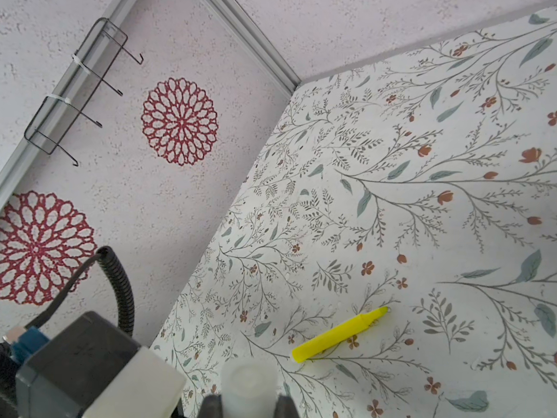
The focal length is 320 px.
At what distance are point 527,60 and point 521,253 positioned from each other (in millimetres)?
215

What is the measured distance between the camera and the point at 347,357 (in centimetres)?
33.4

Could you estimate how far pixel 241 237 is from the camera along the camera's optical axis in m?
0.605

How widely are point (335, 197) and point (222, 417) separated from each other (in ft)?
1.369

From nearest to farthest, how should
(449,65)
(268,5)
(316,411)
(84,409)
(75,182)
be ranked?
1. (84,409)
2. (316,411)
3. (449,65)
4. (75,182)
5. (268,5)

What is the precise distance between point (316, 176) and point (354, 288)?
0.693 ft

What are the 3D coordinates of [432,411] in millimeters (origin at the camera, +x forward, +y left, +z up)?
(261, -123, -154)

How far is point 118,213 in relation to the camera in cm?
64.8

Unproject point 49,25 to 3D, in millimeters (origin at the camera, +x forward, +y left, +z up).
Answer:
(551, 407, 302)

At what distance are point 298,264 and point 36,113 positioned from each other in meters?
0.512

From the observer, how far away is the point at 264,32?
2.449 feet

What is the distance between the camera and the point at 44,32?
0.547 m

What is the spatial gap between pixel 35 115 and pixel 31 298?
32.5cm

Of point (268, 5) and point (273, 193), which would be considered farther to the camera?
point (268, 5)

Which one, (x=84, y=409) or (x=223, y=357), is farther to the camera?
(x=223, y=357)

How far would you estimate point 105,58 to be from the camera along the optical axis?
0.587 m

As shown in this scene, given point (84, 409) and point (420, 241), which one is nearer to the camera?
point (84, 409)

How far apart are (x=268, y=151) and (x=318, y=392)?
484 mm

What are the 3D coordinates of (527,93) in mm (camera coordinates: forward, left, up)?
(359, -250, 107)

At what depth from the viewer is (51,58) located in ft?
1.828

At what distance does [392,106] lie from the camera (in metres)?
0.497

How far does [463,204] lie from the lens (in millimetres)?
340

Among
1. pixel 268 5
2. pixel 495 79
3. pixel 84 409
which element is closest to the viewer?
pixel 84 409
